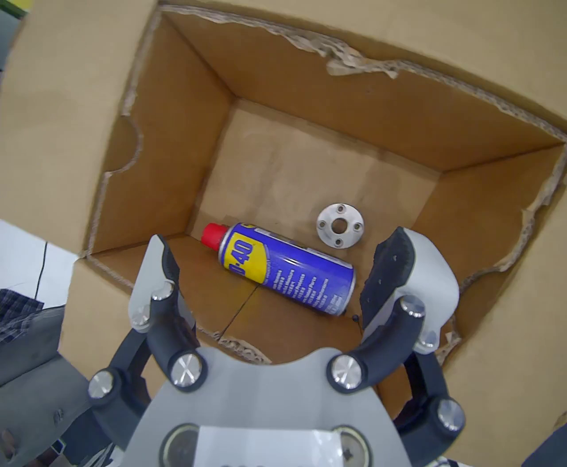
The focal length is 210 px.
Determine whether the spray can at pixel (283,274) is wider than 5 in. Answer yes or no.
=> No
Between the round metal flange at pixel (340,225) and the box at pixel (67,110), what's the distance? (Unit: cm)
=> 30.0
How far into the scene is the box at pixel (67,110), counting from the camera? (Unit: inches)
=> 6.6
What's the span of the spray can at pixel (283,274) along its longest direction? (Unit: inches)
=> 6.4
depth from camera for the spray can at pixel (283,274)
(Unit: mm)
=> 242
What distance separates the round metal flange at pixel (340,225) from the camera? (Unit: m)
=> 0.274
